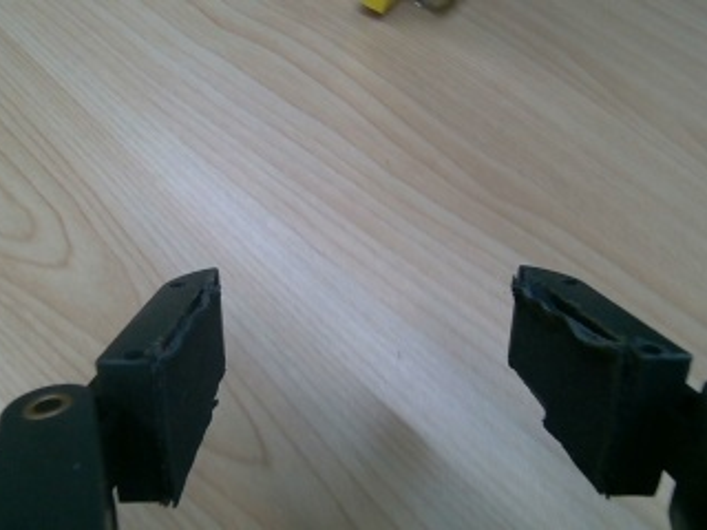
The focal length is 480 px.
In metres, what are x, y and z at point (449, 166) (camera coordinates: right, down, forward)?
(0.036, -0.037, 0.183)

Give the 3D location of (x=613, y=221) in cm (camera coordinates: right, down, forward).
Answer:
(9.8, -1.6, 18.7)

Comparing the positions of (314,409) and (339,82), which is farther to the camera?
(339,82)

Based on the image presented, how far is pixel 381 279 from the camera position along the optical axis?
0.489 ft

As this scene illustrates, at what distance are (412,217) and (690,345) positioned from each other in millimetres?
101

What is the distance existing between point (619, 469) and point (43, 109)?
184 mm

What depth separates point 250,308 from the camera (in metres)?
0.13

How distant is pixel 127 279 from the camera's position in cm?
13.0

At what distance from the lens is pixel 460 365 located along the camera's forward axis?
0.14 metres

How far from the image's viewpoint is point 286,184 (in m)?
0.16

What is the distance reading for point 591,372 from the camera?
0.07 m

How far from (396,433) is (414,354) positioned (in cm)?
2.3

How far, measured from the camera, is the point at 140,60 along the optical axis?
0.580 feet

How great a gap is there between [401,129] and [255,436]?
4.96 inches

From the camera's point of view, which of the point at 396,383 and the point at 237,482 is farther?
the point at 396,383

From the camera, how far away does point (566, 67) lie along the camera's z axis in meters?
0.24

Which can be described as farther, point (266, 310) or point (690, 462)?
point (266, 310)
